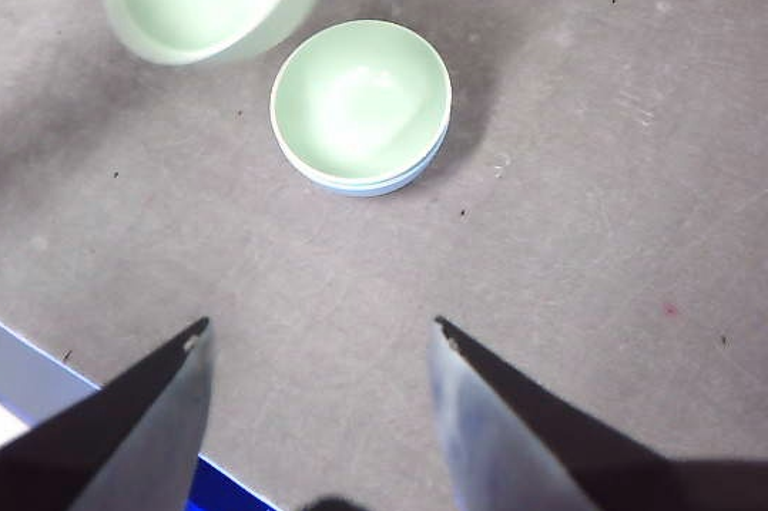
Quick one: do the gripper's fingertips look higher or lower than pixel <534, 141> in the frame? Lower
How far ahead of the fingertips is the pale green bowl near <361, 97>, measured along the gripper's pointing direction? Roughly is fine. 0.43m
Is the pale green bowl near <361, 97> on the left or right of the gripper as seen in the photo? Right
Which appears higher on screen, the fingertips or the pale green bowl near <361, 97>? The pale green bowl near <361, 97>
